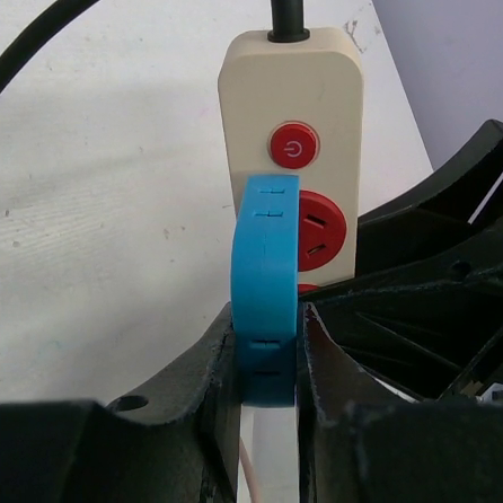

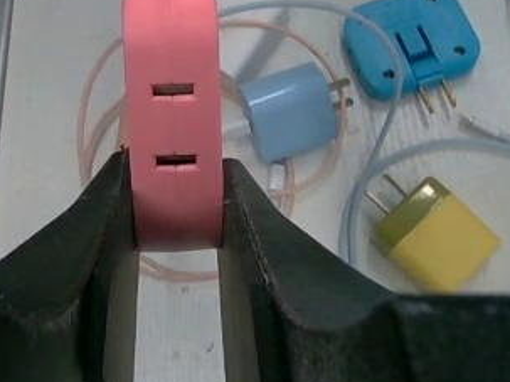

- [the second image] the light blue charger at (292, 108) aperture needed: 45 mm
